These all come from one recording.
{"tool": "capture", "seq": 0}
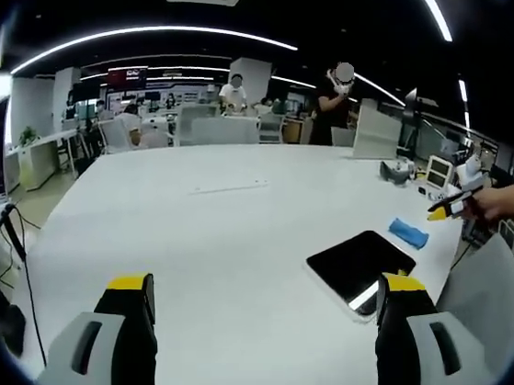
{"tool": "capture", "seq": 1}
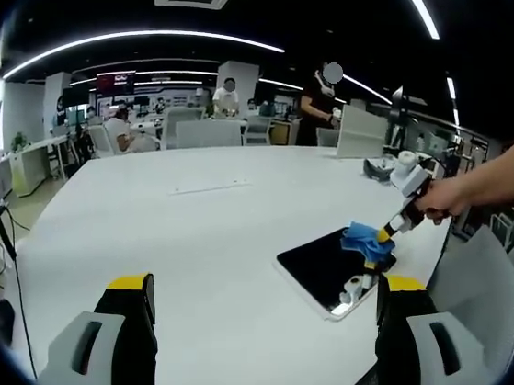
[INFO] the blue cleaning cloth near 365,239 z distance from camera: 0.36m
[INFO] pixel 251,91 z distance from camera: 4.60m
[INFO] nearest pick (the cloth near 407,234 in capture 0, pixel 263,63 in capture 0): the cloth near 407,234 in capture 0
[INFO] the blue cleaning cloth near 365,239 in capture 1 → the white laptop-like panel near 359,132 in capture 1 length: 1.14m
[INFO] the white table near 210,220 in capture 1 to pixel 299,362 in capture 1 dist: 0.36m
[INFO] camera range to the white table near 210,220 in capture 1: 0.45m
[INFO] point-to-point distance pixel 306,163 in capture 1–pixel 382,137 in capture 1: 0.97m
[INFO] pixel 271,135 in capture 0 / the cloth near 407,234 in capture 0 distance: 3.12m
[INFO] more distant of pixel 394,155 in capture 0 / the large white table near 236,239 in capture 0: pixel 394,155 in capture 0
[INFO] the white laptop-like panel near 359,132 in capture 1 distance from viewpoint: 1.22m
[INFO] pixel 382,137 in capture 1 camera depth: 1.41m
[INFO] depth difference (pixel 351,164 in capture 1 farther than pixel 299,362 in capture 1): 0.99m
